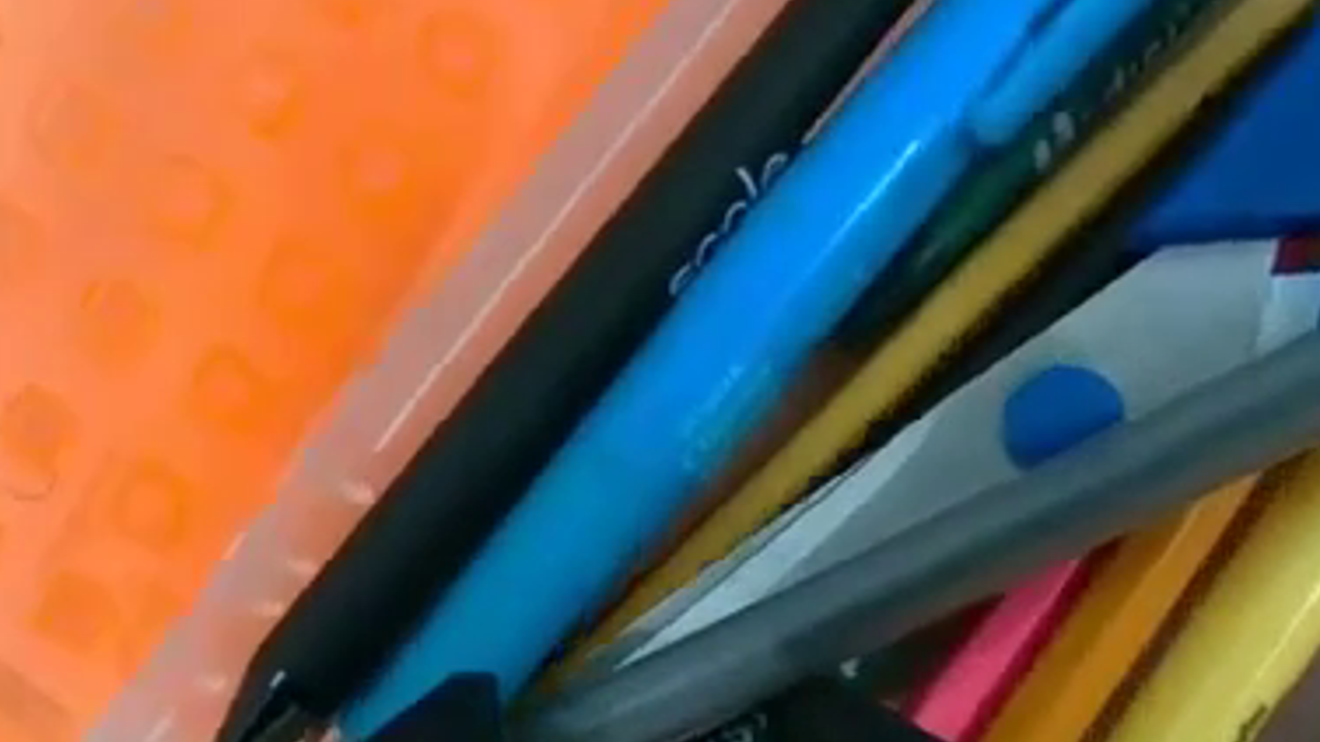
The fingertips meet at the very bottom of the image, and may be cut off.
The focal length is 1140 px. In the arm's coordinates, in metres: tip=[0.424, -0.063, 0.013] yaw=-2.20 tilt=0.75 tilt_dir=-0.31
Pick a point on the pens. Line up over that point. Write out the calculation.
Pens: at (1027, 253)
Spot straight below the gripper: (642, 728)
Offset right in the image ~ 0.039 m
Offset up in the image ~ 0.038 m
Image right, in the arm's axes = (cos(yaw), sin(yaw)) = (cos(-2.20), sin(-2.20)) = (-0.589, -0.808)
Image up, in the arm's axes = (-sin(yaw), cos(yaw)) = (0.808, -0.589)
Move = offset right * image right + offset up * image up = 0.039 * (-0.589, -0.808) + 0.038 * (0.808, -0.589) = (0.008, -0.054) m
Goal = tip + move = (0.424, -0.063) + (0.008, -0.054) = (0.432, -0.117) m
Length of the move = sqrt(0.008**2 + (-0.054)**2) = 0.055 m
Lined up already (within 0.02 m)? 0.055 >= 0.02, so no
